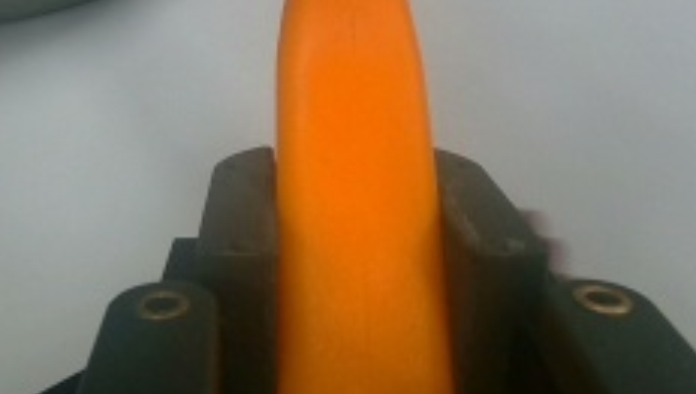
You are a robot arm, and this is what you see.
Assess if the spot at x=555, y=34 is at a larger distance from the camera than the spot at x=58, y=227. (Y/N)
Y.

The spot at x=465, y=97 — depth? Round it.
22 centimetres.

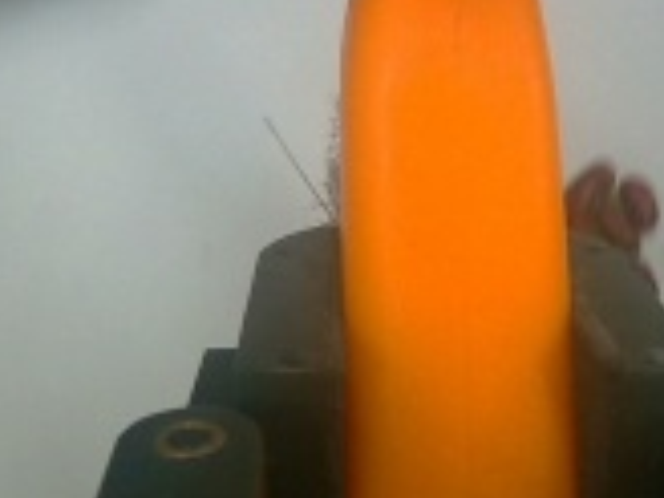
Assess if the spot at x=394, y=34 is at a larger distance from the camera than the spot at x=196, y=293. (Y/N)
N.

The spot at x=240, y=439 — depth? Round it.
7 centimetres.

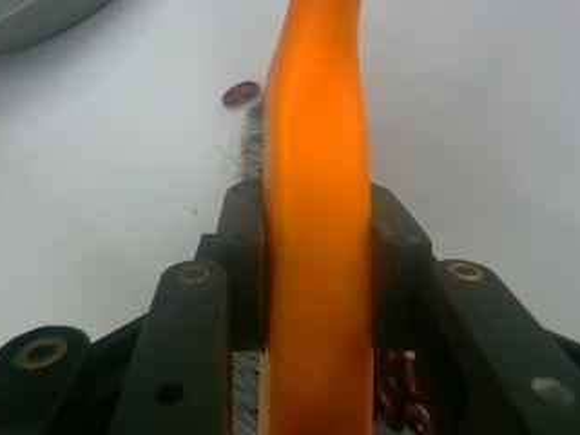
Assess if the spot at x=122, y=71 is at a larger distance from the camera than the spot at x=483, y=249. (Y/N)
Y.

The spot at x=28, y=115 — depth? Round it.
18 centimetres.

